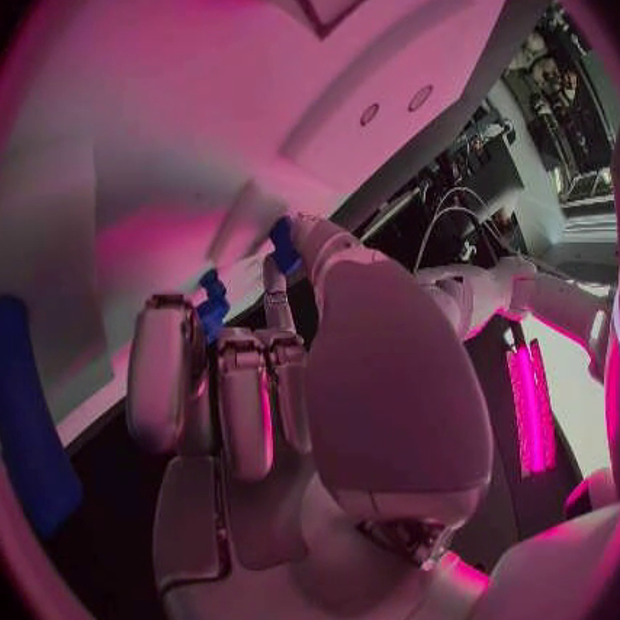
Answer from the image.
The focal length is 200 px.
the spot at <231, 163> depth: 6.3 cm
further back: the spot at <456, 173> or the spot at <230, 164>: The spot at <456, 173>
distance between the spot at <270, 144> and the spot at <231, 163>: 1.7 cm
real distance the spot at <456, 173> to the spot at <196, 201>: 72.8 cm
